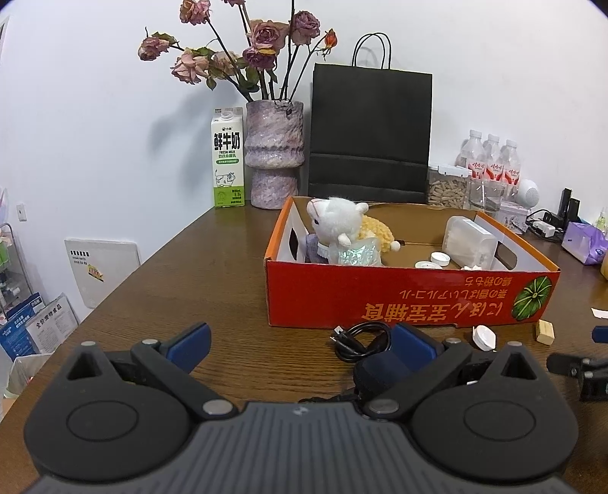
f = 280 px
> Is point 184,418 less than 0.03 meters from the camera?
no
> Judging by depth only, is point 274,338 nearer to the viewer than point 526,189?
yes
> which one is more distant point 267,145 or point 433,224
point 267,145
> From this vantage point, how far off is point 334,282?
0.238 meters
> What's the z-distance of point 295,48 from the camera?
0.448 meters
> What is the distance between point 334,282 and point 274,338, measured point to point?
0.078 meters
